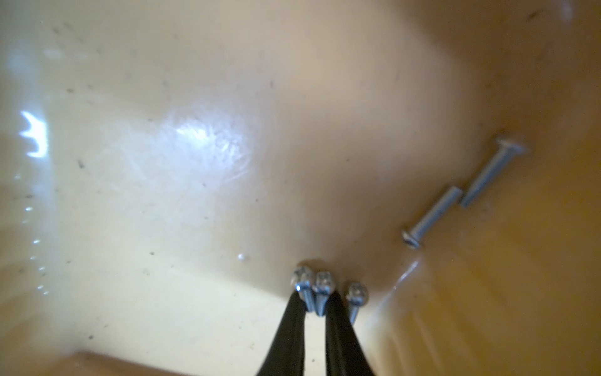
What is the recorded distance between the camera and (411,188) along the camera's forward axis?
6.9cm

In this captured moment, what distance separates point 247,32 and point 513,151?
0.08 m

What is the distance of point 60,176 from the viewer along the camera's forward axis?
0.226 ft

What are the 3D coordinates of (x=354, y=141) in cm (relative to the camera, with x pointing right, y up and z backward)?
(1.5, 1.2, -6.2)

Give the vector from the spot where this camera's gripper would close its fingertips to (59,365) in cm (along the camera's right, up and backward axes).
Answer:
(-12.5, -3.4, -1.2)

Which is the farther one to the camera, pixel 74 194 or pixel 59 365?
pixel 59 365

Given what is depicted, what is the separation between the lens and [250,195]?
0.07 m

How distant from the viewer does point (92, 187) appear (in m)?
0.07

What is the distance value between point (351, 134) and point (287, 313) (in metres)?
0.06

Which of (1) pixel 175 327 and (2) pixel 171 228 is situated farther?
(1) pixel 175 327

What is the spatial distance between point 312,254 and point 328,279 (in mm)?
11

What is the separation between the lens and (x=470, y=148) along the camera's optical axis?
6.4 cm

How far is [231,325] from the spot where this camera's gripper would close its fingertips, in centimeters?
3.6

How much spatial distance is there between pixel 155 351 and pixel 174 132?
111 millimetres

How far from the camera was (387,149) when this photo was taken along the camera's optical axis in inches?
2.49

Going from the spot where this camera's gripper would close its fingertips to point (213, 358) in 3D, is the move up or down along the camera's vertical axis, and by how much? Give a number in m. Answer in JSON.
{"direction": "down", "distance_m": 0.035}

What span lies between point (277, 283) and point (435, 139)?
0.07 metres

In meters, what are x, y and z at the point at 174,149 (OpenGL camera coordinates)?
(-0.040, 0.010, -0.066)

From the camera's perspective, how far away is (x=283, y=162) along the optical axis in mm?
64

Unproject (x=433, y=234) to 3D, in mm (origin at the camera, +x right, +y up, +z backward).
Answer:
(47, -17, -77)

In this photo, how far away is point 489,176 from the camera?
0.221 feet

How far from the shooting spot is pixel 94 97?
59mm

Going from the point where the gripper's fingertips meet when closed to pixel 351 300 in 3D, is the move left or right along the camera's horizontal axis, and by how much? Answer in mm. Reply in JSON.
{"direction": "right", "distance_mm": 19}
